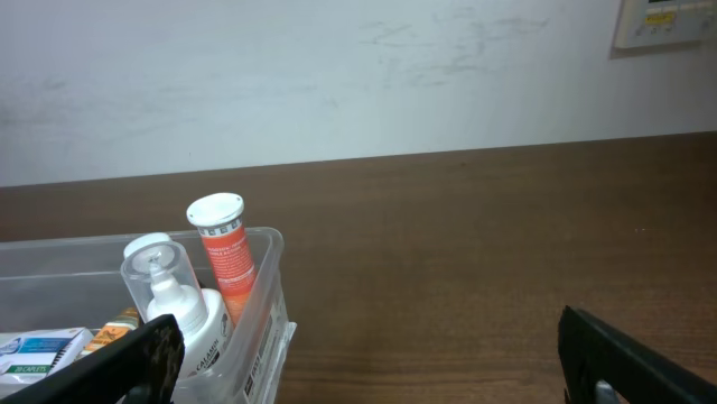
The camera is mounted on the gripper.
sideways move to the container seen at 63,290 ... 255 mm left
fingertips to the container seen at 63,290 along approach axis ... 179 mm
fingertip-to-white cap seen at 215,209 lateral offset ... 88 mm left
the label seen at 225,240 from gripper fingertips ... 155 mm
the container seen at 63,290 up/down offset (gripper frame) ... 130 mm down
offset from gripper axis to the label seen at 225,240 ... 82 mm left, then 46 mm down
